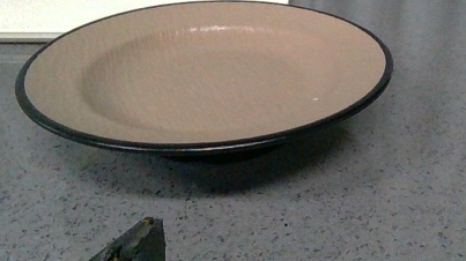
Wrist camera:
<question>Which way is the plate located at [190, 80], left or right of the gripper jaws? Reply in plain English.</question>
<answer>The plate located at [190, 80] lies to the gripper's left.</answer>
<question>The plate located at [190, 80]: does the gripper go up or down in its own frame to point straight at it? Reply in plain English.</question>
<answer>To aim directly at the plate located at [190, 80], the end effector must shift, in its own frame, down.</answer>
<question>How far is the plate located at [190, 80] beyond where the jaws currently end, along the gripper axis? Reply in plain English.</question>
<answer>The forward offset of the plate located at [190, 80] from the gripper's fingertips along the gripper's axis is 0.223 metres.</answer>
